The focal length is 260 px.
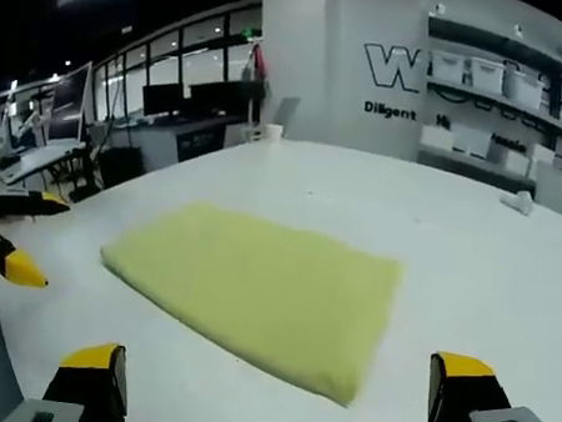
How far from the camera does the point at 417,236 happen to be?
0.42 meters

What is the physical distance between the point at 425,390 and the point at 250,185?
1.739 ft

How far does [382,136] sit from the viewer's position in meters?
2.48

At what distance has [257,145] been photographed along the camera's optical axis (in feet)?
3.47

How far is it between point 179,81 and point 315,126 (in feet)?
9.63

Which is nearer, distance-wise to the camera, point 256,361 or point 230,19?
point 256,361

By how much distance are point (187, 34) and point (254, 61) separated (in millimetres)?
2298

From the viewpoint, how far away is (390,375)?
186mm

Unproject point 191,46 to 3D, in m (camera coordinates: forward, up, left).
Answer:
(3.673, 2.821, 1.470)

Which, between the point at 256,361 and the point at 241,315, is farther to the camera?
the point at 241,315

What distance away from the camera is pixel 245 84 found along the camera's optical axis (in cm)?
249.6

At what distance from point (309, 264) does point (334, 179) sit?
395 millimetres

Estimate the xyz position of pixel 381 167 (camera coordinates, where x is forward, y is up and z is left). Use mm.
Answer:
(824, 146, -331)

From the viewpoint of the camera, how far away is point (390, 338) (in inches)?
8.86

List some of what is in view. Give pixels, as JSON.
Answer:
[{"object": "white table", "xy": [508, 282]}]

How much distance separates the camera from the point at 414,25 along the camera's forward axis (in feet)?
6.19

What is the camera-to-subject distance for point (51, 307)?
0.727 ft

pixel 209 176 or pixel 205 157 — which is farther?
pixel 205 157
